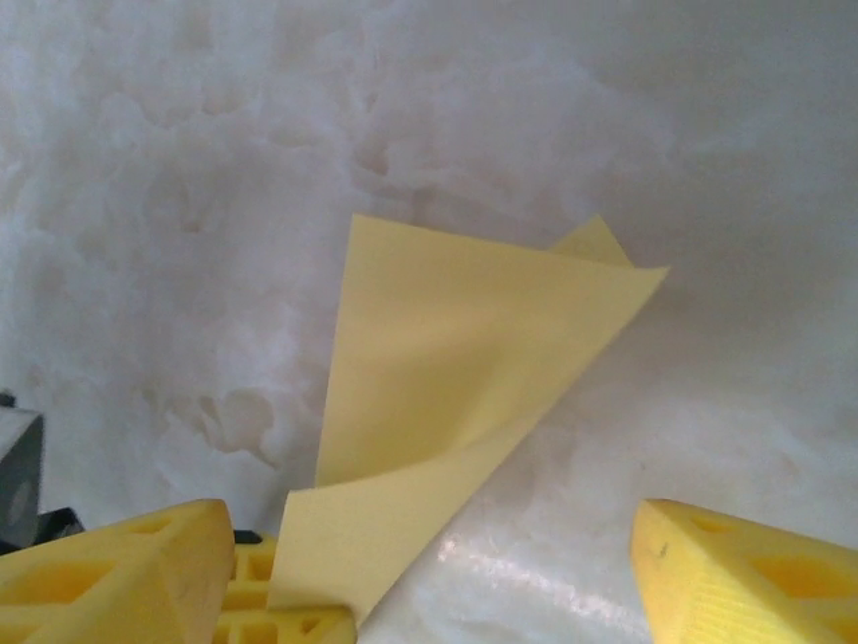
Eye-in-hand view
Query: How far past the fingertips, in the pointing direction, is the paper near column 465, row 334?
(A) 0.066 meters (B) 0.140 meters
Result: (A) 0.066 meters
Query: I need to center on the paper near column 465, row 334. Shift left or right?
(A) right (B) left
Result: (A) right
